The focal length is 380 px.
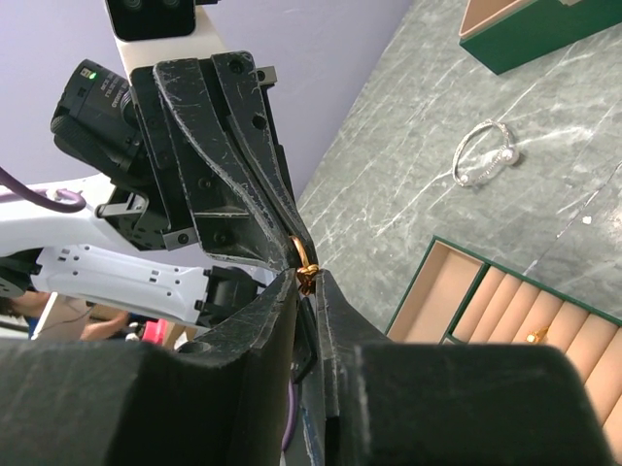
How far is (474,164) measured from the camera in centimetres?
37.6

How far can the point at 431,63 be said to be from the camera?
1.691 ft

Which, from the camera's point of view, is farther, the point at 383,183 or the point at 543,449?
the point at 383,183

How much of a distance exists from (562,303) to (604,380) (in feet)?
0.160

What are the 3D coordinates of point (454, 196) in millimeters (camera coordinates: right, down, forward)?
(137, -35, 384)

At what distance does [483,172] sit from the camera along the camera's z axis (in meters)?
0.361

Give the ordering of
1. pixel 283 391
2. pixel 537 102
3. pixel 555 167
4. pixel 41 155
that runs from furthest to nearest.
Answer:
pixel 41 155, pixel 537 102, pixel 555 167, pixel 283 391

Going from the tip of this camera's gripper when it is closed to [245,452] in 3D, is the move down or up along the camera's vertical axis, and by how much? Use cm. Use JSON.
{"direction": "down", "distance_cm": 2.4}

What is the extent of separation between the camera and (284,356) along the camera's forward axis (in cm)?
11.7

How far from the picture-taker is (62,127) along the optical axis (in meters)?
0.239

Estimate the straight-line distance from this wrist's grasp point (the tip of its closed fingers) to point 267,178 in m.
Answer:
0.050

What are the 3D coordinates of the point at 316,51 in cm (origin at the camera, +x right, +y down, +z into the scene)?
(-0.3, -32.1, 68.2)

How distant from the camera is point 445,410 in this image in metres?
0.030

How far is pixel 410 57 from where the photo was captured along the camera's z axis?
22.70 inches

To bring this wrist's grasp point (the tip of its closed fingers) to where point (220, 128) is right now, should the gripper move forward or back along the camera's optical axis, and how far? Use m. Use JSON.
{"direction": "forward", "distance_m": 0.030}

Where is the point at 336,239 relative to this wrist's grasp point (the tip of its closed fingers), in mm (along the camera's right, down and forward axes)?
(33, -6, 421)

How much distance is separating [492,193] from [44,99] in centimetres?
66.7

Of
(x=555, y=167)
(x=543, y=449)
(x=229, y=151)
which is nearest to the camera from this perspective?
(x=543, y=449)

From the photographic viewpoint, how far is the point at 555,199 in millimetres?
287

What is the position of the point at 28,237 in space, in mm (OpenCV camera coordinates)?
(-284, 6, 371)

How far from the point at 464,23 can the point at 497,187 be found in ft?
0.545

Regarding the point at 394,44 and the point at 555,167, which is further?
the point at 394,44

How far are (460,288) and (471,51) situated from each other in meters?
0.233

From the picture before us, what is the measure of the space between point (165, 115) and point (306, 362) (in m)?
0.388

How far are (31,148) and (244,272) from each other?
425 mm

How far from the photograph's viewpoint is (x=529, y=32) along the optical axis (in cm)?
33.0

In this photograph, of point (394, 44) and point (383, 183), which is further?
point (394, 44)
